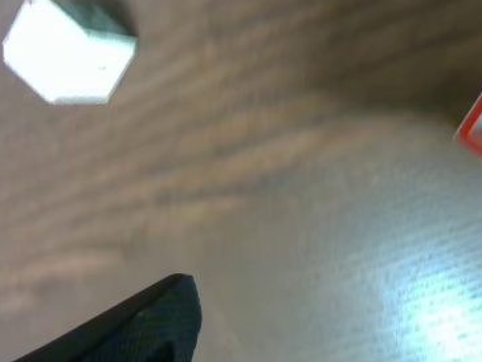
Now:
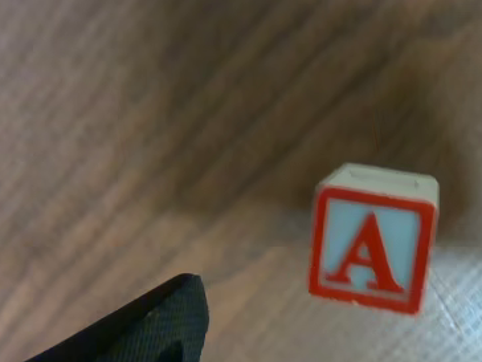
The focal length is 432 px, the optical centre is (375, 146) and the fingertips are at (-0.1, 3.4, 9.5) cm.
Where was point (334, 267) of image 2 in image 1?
out of view
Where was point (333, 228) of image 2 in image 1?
out of view
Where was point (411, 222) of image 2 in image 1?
out of view
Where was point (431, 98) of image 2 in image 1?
out of view
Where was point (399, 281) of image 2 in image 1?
out of view
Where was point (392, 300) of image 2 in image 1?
out of view
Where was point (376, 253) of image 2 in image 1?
out of view
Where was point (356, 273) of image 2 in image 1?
out of view
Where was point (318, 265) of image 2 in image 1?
[476, 118]
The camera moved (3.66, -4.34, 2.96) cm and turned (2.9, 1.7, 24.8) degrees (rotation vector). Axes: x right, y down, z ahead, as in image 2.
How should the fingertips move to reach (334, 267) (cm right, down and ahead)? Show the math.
Same point in image 1: out of view, so can't triangulate
Depth by eye ≈ 10.7 cm
Right of the camera = (x - centre x) * depth / focal length = (334 - 375) * 10.7 / 432 = -1.0 cm
Down from the camera = (y - centre y) * depth / focal length = (267 - 146) * 10.7 / 432 = 3.0 cm
From the fingertips = (right, down, depth) - fingertips = (-1.0, 3.0, 10.7) - (-0.1, 3.4, 9.5) = (-0.9, -0.4, 1.2) cm
Between the fingers? maybe
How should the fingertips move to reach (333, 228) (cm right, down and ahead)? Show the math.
Same point in image 1: out of view, so can't triangulate
Depth by eye ≈ 10.6 cm
Right of the camera = (x - centre x) * depth / focal length = (333 - 375) * 10.6 / 432 = -1.0 cm
Down from the camera = (y - centre y) * depth / focal length = (228 - 146) * 10.6 / 432 = 2.0 cm
From the fingertips = (right, down, depth) - fingertips = (-1.0, 2.0, 10.6) - (-0.1, 3.4, 9.5) = (-0.9, -1.4, 1.1) cm
Between the fingers? no
